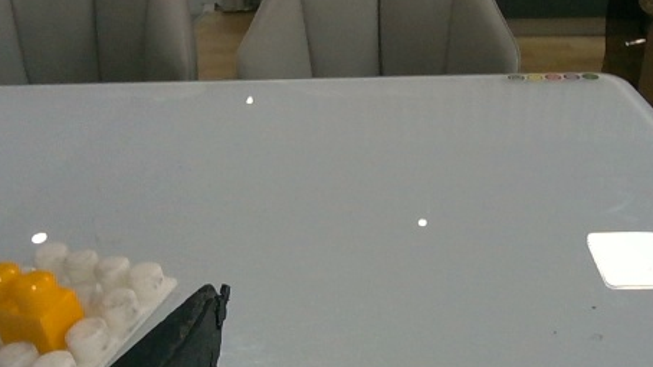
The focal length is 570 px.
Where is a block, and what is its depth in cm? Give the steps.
Pixel: (26, 302)
Endpoints: (19, 341), (38, 269)
Span in the image = sqrt((38 - 19)^2 + (341 - 269)^2) = 74 px
True span: about 5.0 cm
Distance = focal length * true span / span in the image = 570 * 5.0 / 74 = 38.5 cm
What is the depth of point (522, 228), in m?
0.552
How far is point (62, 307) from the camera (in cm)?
39.7
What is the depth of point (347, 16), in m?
1.024
